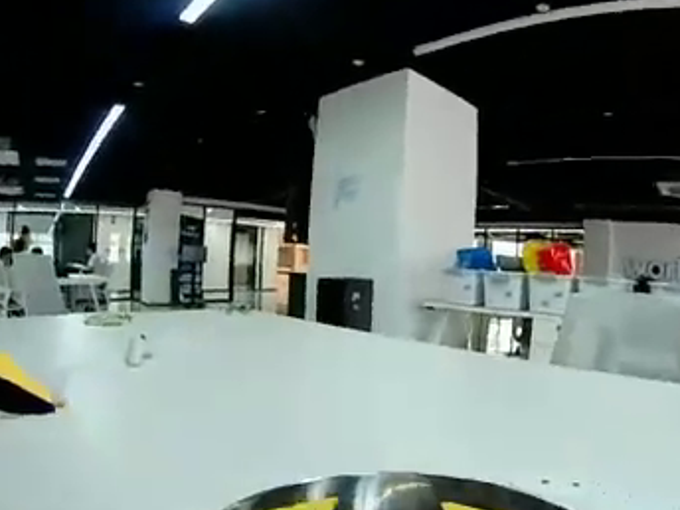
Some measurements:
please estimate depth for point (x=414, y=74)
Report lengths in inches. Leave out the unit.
114.9
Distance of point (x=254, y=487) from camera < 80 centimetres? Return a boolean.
True
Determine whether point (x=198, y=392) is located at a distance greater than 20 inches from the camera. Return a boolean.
True
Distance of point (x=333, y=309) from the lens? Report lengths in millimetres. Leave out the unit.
2835
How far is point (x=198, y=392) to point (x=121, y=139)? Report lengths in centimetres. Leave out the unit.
517.3
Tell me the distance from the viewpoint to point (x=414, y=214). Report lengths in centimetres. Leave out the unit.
290.7
